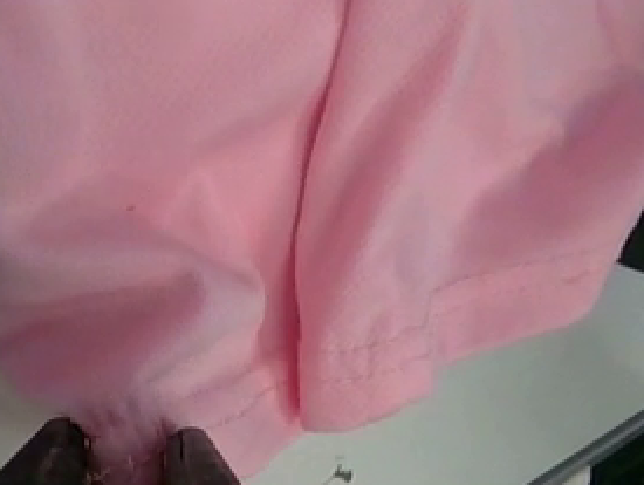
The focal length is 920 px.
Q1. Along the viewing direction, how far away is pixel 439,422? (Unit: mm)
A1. 301

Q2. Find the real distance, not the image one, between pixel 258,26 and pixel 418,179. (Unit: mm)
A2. 51

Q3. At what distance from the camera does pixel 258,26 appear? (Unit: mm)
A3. 160

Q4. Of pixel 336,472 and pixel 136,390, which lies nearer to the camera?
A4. pixel 136,390

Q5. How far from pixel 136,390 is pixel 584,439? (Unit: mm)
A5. 310

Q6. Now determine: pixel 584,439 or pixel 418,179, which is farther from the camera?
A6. pixel 584,439

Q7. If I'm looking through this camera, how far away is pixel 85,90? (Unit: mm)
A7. 137

